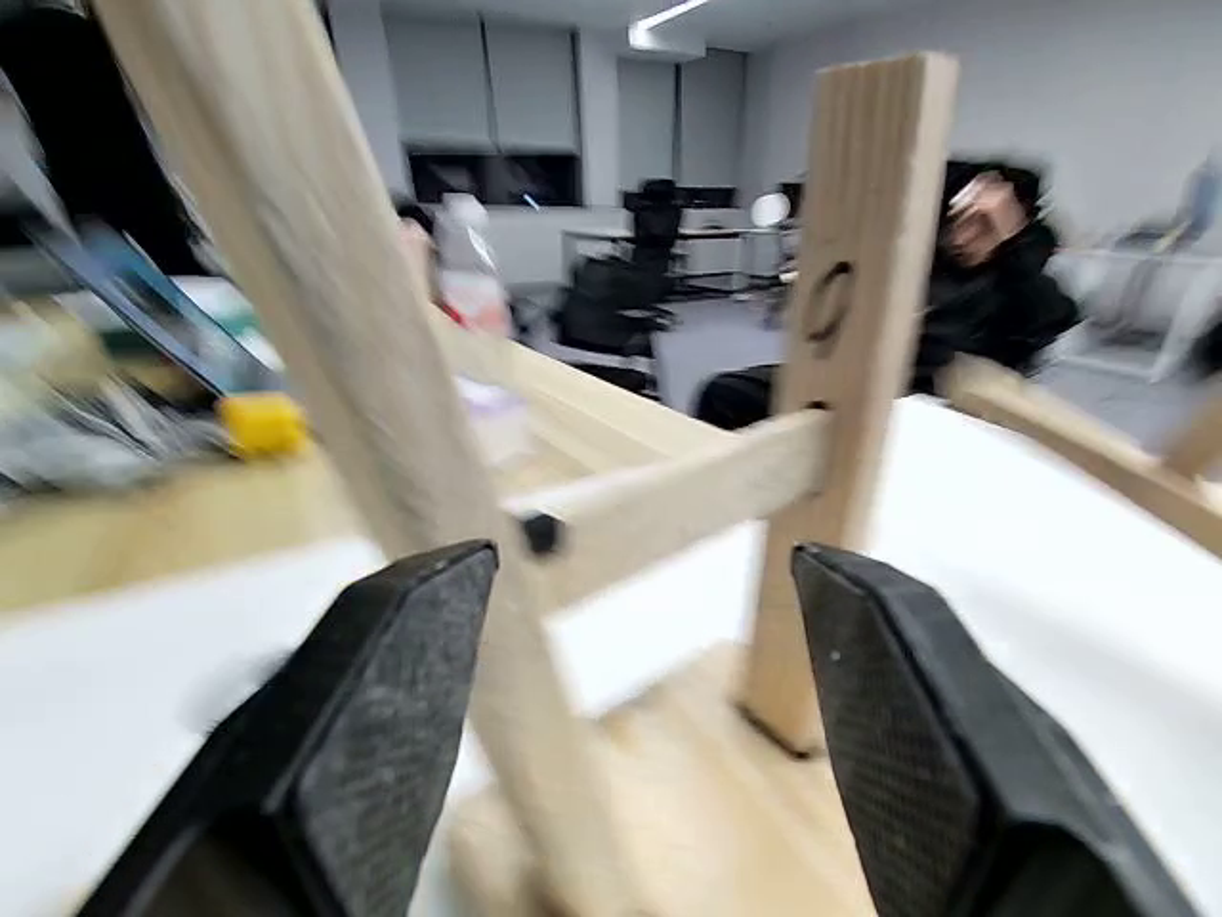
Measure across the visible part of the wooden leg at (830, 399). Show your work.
Actual size ≈ 3.4 cm
Edges: (777, 392), (891, 408)
Apparent size = √((891 − 777)² + (408 − 392)²) = 115 px
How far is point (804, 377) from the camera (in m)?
0.180
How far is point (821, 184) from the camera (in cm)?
15.7
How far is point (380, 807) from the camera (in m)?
0.062
